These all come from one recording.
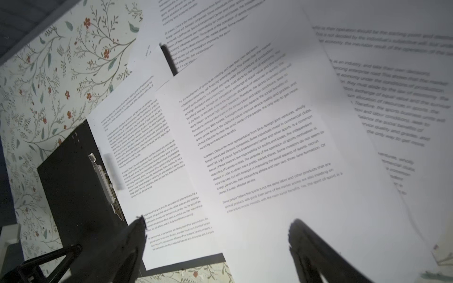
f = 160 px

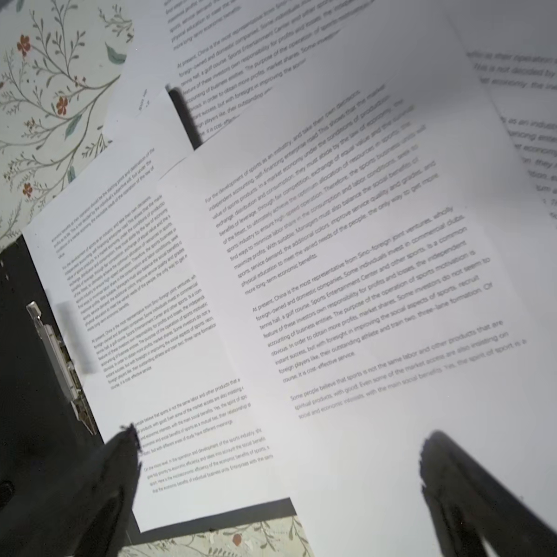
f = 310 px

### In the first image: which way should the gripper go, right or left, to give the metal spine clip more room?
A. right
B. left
A

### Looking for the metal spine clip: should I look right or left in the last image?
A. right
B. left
B

